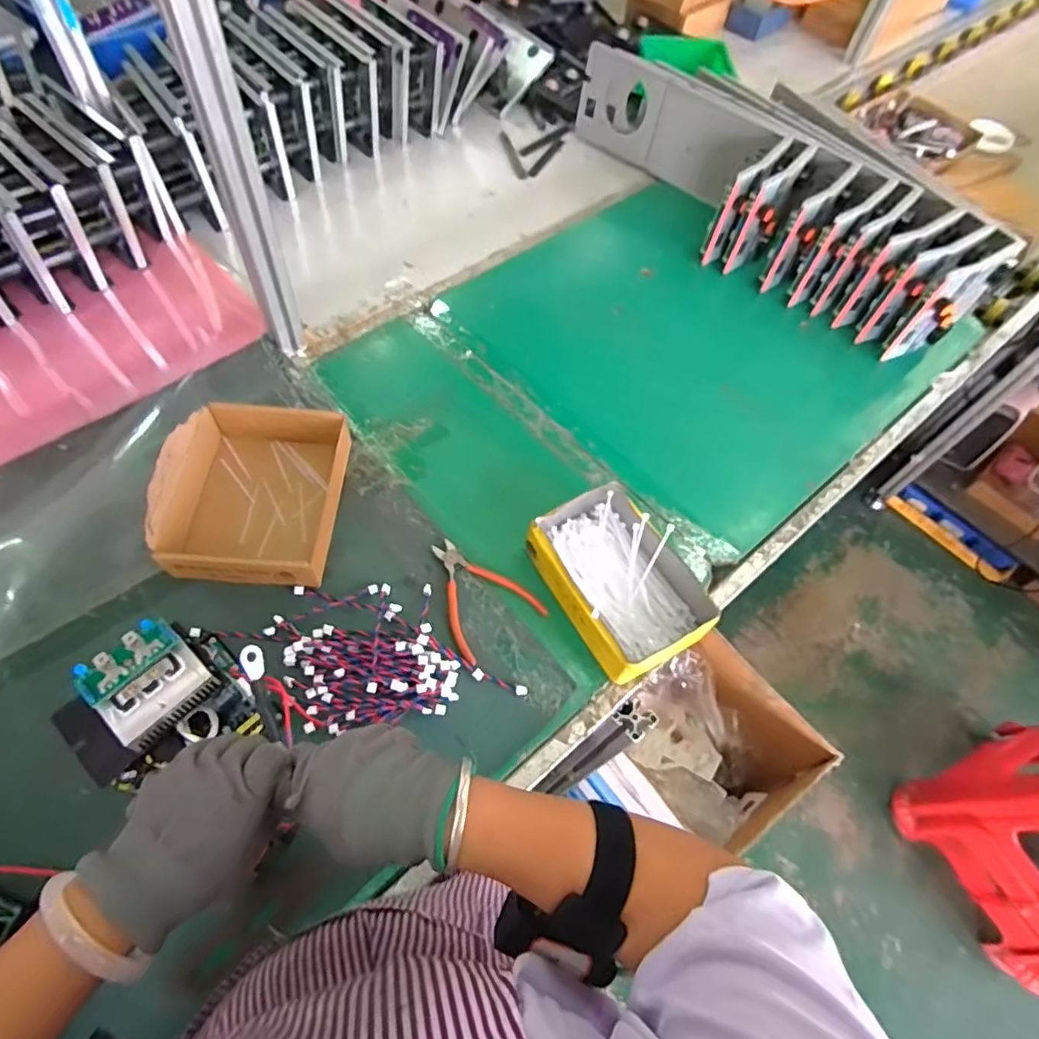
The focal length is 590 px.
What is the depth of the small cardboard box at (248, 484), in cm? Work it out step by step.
Edges: (146, 495), (342, 495)
Physical span across the view ≈ 22.6 cm
Span in pixels = 342 - 146 = 196 px
Depth = focal length · physical span / span in pixels = 590 · 22.6 / 196 = 68.0 cm
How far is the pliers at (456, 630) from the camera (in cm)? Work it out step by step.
Edges: (432, 547), (548, 616)
Physical span across the view ≈ 15.3 cm
Span in pixels = √((548 - 432)² + (616 - 547)²) = 135 px
Depth = focal length · physical span / span in pixels = 590 · 15.3 / 135 = 66.9 cm
